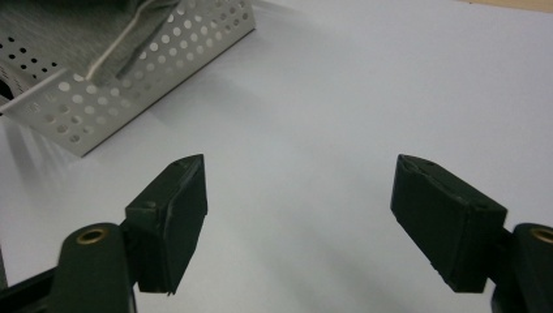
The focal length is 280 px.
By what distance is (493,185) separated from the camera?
18.3cm

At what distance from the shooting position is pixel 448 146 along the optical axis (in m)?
0.207

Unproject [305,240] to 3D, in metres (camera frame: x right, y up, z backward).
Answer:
(0.020, -0.057, -0.191)

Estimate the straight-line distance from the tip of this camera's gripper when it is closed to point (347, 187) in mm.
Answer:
105

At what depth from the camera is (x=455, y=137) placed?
210 mm

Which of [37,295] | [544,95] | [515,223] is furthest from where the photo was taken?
[544,95]

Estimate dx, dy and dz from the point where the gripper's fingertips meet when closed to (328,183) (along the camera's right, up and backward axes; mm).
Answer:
(30, -14, -100)

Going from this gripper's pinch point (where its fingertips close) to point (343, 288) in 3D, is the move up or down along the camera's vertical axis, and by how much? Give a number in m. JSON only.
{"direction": "down", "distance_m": 0.073}

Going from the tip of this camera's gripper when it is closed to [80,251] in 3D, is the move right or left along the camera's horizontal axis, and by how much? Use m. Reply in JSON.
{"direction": "left", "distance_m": 0.050}

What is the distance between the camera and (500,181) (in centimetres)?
18.4

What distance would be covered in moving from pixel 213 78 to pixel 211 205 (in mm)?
166

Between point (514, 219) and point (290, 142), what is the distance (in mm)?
159

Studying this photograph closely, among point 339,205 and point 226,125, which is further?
point 226,125

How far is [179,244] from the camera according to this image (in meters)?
0.074

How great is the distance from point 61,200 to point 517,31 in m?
0.455

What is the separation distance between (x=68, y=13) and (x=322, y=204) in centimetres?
24.8

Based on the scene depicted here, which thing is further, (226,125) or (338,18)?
(338,18)

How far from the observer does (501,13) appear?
0.911 feet

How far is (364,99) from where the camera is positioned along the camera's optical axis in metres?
0.254

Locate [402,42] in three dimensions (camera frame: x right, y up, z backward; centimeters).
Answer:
(12.9, 11.7, -28.9)

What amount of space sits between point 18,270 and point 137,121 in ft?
0.543

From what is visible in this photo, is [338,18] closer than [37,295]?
No

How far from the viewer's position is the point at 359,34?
12.37 inches

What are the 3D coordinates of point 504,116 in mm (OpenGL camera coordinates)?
(171, 30, -211)

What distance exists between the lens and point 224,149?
259 millimetres

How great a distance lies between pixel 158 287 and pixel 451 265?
0.073 metres

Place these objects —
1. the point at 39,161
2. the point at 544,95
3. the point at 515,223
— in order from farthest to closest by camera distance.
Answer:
the point at 39,161, the point at 544,95, the point at 515,223
